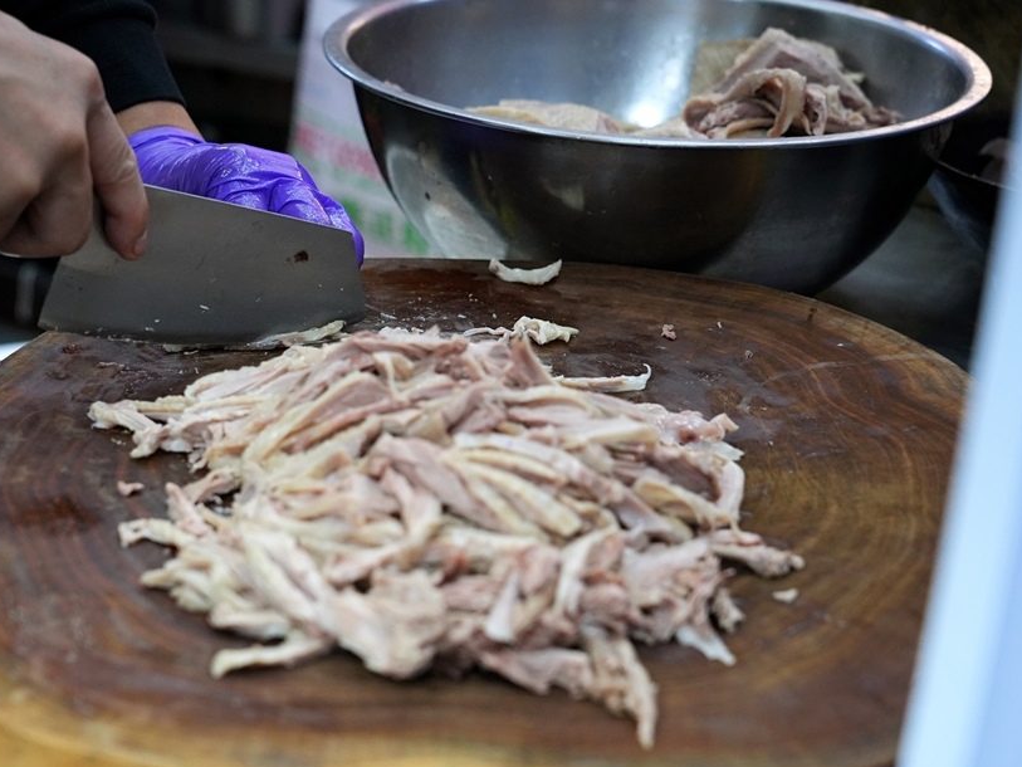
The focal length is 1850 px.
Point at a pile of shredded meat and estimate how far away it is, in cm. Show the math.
Location: (449, 516)
Opposite edges: (93, 423), (798, 561)
Size in pixels = sqrt((798 - 93)^2 + (561 - 423)^2) = 718 px
True size ≈ 32.9 cm
Distance = focal length * true size / size in pixels = 1850 * 32.9 / 718 = 84.8 cm
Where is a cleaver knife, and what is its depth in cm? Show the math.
Location: (208, 278)
Opposite edges: (48, 288), (357, 268)
Size in pixels = sqrt((357 - 48)^2 + (288 - 268)^2) = 310 px
True size ≈ 16.9 cm
Distance = focal length * true size / size in pixels = 1850 * 16.9 / 310 = 100.9 cm
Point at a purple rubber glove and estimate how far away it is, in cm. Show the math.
Location: (236, 177)
Opposite edges: (128, 140), (362, 237)
Size in pixels = sqrt((362 - 128)^2 + (237 - 140)^2) = 253 px
True size ≈ 15.2 cm
Distance = focal length * true size / size in pixels = 1850 * 15.2 / 253 = 111.1 cm
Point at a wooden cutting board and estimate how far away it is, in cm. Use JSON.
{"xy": [353, 747], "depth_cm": 74.7}
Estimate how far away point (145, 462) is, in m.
0.926
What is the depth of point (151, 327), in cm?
102.0
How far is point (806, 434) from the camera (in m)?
0.958
